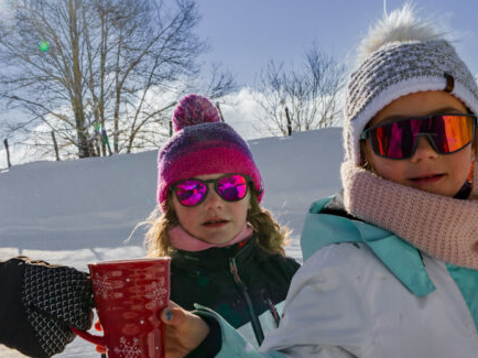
Q: What is the Euclidean distance between the pink scarf located at (437, 216) and the white knit hat with fur pom located at (405, 73)?
A: 9in or so.
Q: please estimate depth for the white knit hat with fur pom located at (405, 73)
A: 45in.
Q: which is nearer, the pink scarf located at (437, 216) or the black knit glove located at (14, 302)
A: It's the black knit glove.
